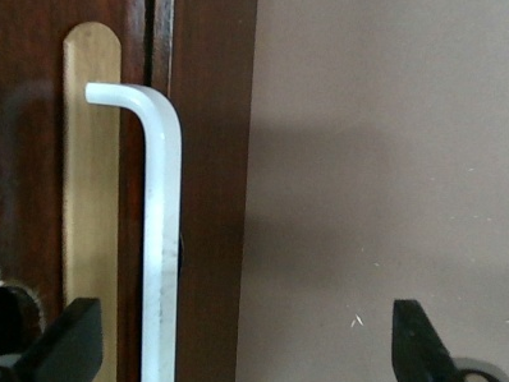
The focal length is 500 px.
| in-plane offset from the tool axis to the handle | left by 0.03 metres; up by 0.07 metres |
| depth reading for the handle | 0.16 metres |
